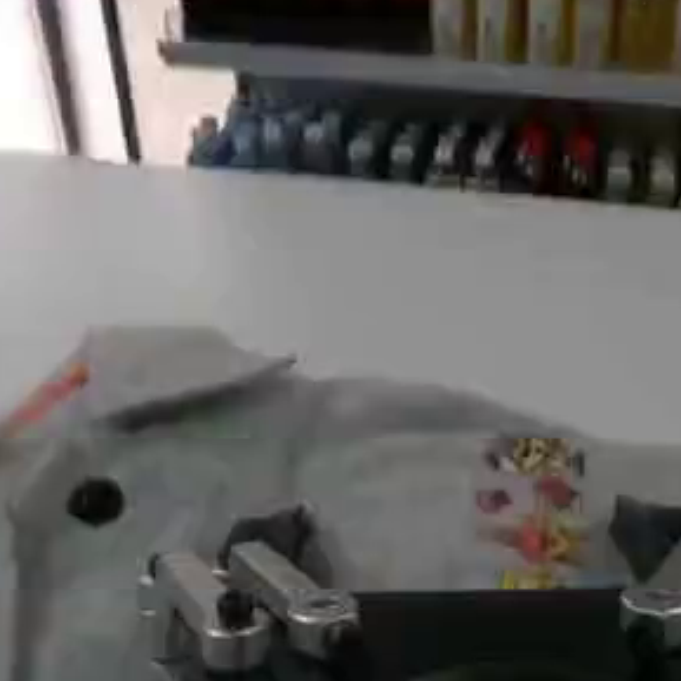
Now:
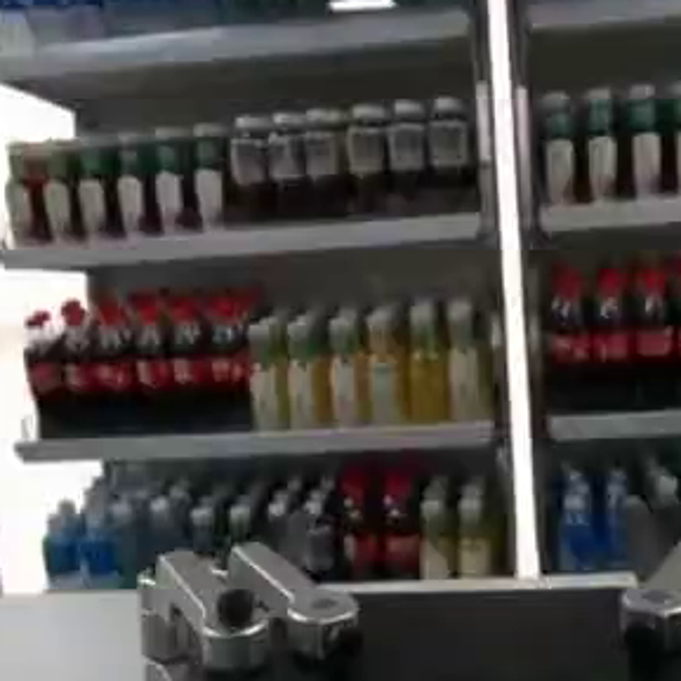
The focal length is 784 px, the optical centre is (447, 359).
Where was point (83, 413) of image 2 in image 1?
[234, 13]
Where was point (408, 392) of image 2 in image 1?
[621, 30]
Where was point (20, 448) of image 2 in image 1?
[163, 48]
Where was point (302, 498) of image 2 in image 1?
[470, 145]
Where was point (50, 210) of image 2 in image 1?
out of view
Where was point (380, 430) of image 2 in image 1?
[581, 74]
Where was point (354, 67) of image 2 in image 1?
out of view
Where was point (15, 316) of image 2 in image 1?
out of view
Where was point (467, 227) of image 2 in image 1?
out of view
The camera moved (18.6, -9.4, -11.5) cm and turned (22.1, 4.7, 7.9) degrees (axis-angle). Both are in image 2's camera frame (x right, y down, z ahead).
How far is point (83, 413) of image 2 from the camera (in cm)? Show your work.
Match in image 1: (234, 13)
Lens distortion: small
Corrected for the turn = (234, 13) rotated by (-22.1, -4.7, -7.9) degrees = (160, 365)
Disparity in x = 160 - 83 = 77 px
Pixels from centre = 160 - 447 = -287 px
Depth = (focal length * move right - pixels from centre * move ahead) / disparity = (784 * 18.6 - (-287) * (-11.5)) / 77 = (14582.4 - 3300.5) / 77 = 11281.9 / 77 = 146.5 cm
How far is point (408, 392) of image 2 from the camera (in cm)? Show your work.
Match in image 1: (621, 30)
Lens distortion: small
Corrected for the turn = (621, 30) rotated by (-22.1, -4.7, -7.9) degrees = (520, 337)
Disparity in x = 520 - 408 = 112 px
Pixels from centre = 520 - 447 = 73 px
Depth = (focal length * move right - pixels from centre * move ahead) / disparity = (784 * 18.6 - 73 * (-11.5)) / 112 = (14582.4 - (-839.5)) / 112 = 15421.9 / 112 = 137.7 cm
